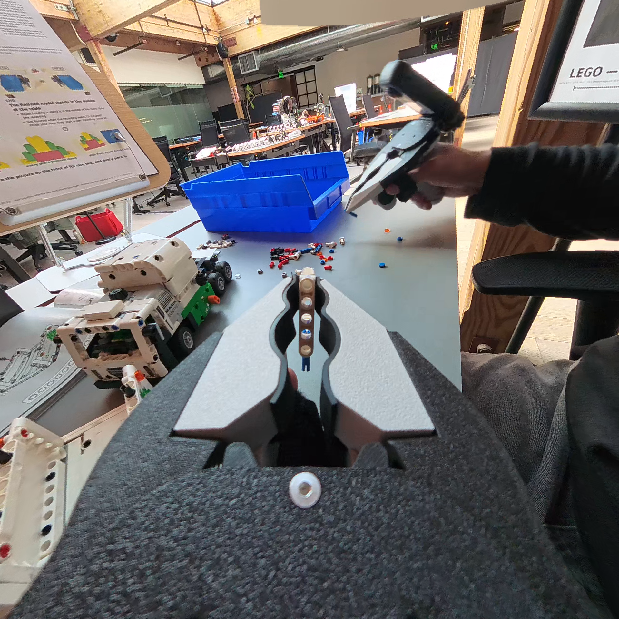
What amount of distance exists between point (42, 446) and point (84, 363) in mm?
67

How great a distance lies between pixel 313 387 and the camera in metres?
0.21

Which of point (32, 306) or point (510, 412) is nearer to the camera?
point (510, 412)

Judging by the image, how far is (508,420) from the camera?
287 millimetres

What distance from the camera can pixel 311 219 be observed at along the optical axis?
1.528ft

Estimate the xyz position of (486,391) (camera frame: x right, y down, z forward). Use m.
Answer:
(0.215, 0.100, 0.316)

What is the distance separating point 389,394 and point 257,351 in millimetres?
44

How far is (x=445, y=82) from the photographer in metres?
3.12

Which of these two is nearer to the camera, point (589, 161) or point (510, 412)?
point (510, 412)

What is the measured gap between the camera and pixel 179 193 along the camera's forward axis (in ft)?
15.99

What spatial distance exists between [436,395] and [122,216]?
5.42 m

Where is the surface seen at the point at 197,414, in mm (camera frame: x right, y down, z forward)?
(-29, 27, 68)

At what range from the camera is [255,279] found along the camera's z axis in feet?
1.23

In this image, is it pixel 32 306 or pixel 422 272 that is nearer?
pixel 422 272

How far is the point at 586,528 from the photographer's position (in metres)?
0.20

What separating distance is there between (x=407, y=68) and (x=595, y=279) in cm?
34.3

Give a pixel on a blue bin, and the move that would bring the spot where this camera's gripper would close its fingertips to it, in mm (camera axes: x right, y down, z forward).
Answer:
(268,201), offset (-75, -183, 320)

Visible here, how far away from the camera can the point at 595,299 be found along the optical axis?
0.32 metres

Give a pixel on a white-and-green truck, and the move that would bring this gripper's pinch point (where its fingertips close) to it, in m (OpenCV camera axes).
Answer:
[151, 301], offset (-0.134, 0.008, 0.066)
